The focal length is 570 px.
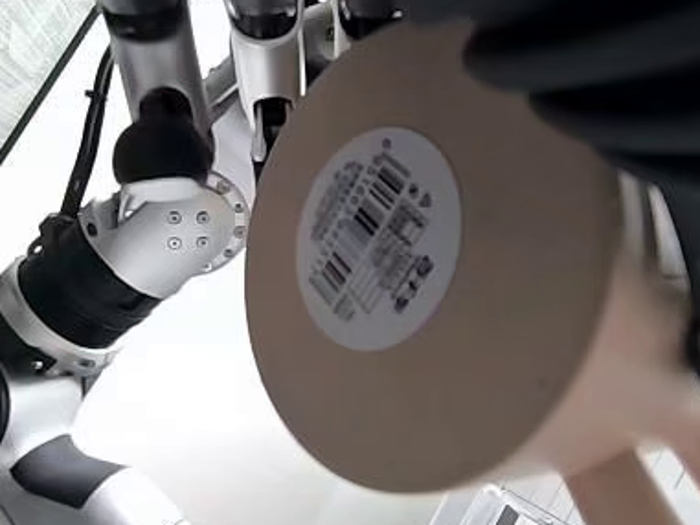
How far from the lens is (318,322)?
0.349 feet

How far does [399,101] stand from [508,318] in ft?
0.133

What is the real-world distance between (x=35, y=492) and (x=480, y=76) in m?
0.379

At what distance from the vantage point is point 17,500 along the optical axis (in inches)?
13.66

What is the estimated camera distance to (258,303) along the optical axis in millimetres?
121

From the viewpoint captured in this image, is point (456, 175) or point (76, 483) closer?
point (456, 175)

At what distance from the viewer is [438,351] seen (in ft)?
0.286

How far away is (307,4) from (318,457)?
6.23 inches

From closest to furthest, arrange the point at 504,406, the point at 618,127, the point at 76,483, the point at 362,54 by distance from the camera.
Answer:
the point at 618,127
the point at 504,406
the point at 362,54
the point at 76,483

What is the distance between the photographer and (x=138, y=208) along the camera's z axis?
12.60 inches

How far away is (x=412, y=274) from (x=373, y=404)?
0.023 metres

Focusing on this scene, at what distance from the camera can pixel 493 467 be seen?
8.1 cm

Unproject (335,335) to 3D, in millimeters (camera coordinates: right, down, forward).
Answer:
(-3, 13, 103)

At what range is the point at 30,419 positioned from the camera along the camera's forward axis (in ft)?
1.178

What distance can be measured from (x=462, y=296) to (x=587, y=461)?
0.035 metres

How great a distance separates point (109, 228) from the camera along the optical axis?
1.064 ft

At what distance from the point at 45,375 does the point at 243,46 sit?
0.303m

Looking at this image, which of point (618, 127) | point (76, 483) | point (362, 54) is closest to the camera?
point (618, 127)

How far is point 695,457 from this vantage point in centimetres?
10.8

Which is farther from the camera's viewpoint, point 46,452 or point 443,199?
point 46,452

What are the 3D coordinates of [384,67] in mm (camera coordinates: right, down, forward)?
(6, -34, 99)

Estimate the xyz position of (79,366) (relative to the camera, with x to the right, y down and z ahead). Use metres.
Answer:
(-0.170, 0.065, 0.368)

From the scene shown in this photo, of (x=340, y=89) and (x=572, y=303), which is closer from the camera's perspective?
(x=572, y=303)
